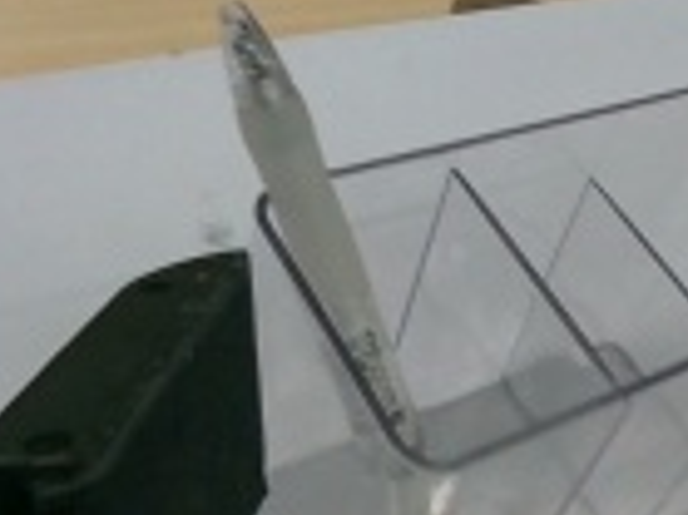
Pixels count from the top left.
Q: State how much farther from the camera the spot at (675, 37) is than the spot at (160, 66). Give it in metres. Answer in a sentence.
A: The distance from the camera to the spot at (675, 37) exceeds that to the spot at (160, 66) by 0.065 m.
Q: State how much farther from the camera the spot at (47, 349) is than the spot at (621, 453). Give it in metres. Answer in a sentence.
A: The distance from the camera to the spot at (47, 349) exceeds that to the spot at (621, 453) by 0.089 m.
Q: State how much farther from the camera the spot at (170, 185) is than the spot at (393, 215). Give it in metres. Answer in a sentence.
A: The distance from the camera to the spot at (170, 185) exceeds that to the spot at (393, 215) by 0.123 m.
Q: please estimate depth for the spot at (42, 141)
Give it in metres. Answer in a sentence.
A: The spot at (42, 141) sits 0.333 m from the camera.
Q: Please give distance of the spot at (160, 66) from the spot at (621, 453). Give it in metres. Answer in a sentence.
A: Measured point to point, the spot at (160, 66) and the spot at (621, 453) are 0.224 m apart.
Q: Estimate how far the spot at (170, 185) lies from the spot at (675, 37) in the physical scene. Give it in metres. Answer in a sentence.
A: The distance separating the spot at (675, 37) and the spot at (170, 185) is roughly 0.223 m.
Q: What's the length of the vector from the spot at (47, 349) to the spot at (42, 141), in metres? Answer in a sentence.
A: A straight line from the spot at (47, 349) to the spot at (42, 141) would be 0.077 m long.
